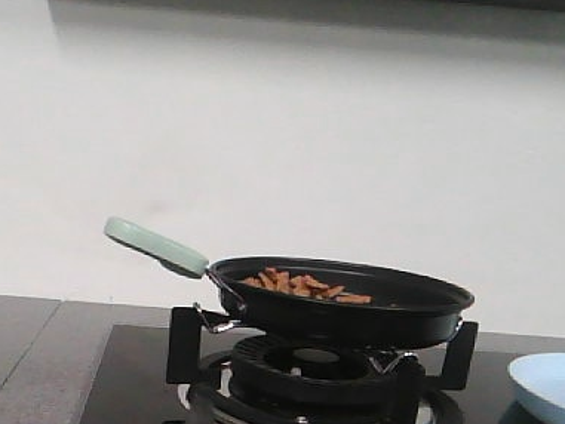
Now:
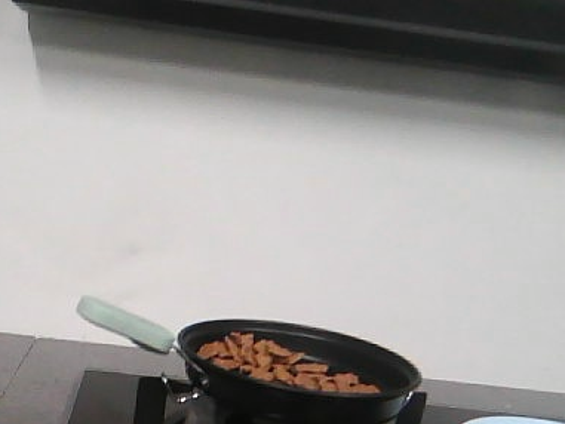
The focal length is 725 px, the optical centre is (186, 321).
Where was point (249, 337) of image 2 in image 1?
[285, 274]
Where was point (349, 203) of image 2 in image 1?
[382, 148]
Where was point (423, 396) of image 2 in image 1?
[474, 327]
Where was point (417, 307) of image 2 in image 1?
[458, 256]
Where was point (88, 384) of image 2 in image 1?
[117, 337]
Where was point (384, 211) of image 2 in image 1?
[420, 154]
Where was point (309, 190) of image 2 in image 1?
[340, 135]
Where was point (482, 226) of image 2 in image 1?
[524, 166]
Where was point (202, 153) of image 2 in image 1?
[227, 101]
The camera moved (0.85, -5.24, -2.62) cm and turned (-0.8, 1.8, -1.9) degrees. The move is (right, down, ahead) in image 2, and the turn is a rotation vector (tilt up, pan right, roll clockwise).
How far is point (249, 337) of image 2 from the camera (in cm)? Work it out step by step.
Match in image 1: (285, 274)
Lens distortion: small
Corrected for the turn = (285, 274) rotated by (0.8, -1.8, 1.9) degrees = (264, 267)
Shift in y = 267 - 337 = -70 px
Pixels from centre = 267 - 321 = -54 px
Depth = (focal length * move down - pixels from centre * move ahead) / shift = (725 * (-5.24) - (-54) * (-2.62)) / (-70) = (-3799 - 141.48) / (-70) = -3940.48 / (-70) = 56.3 cm
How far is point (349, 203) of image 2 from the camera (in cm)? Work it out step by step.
Match in image 1: (382, 148)
Lens distortion: small
Corrected for the turn = (382, 148) rotated by (0.8, -1.8, 1.9) degrees = (364, 145)
Shift in y = 145 - 203 = -58 px
Pixels from centre = 145 - 321 = -176 px
Depth = (focal length * move down - pixels from centre * move ahead) / shift = (725 * (-5.24) - (-176) * (-2.62)) / (-58) = (-3799 - 461.12) / (-58) = -4260.12 / (-58) = 73.5 cm
